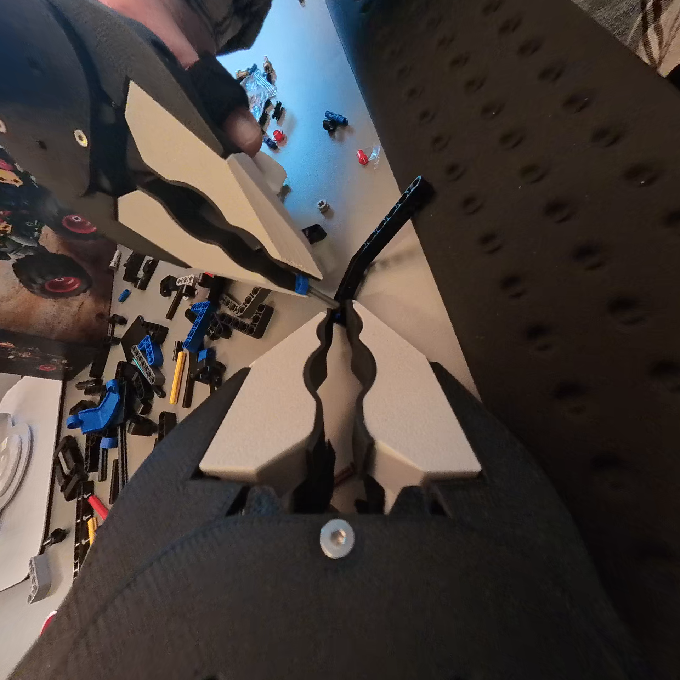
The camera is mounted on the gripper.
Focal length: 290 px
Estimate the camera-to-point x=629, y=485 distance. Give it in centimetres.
roughly 7.9 centimeters
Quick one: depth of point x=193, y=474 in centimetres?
roughly 6.3 centimeters
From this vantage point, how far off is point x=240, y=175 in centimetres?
roughly 11.8 centimeters
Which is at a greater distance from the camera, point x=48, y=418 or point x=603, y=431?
point x=48, y=418
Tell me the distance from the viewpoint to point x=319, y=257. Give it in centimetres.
roughly 18.6 centimeters
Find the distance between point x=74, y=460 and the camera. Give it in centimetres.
roughly 24.4 centimeters
